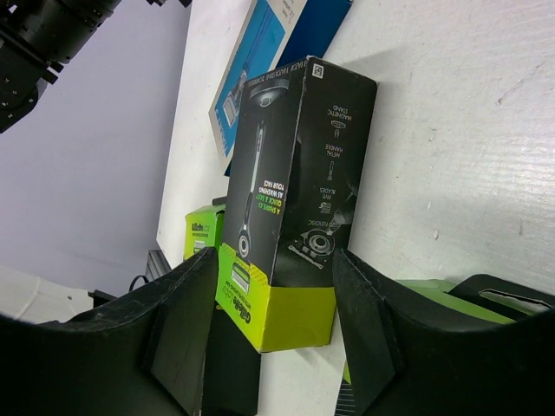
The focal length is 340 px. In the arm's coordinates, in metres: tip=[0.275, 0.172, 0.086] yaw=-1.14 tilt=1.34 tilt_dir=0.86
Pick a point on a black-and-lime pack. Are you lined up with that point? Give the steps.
Black-and-lime pack: at (305, 116)
Where the gripper would land if it went straight down: (399, 257)
Error right in the picture ≈ -0.016 m
Error up in the picture ≈ 0.079 m
Picture right, in the arm's axes = (cos(yaw), sin(yaw)) = (cos(-1.14), sin(-1.14)) = (0.418, -0.909)
Picture up, in the arm's axes = (-sin(yaw), cos(yaw)) = (0.909, 0.418)
Move = error right × picture right + error up × picture up = -0.016 × (0.418, -0.909) + 0.079 × (0.909, 0.418) = (0.065, 0.048) m
Target = tip + move = (0.275, 0.172) + (0.065, 0.048) = (0.340, 0.220) m
Distance to move = √(0.065² + 0.048²) = 0.081 m
Lined up (within 0.02 m)? 0.081 ≥ 0.02, so no
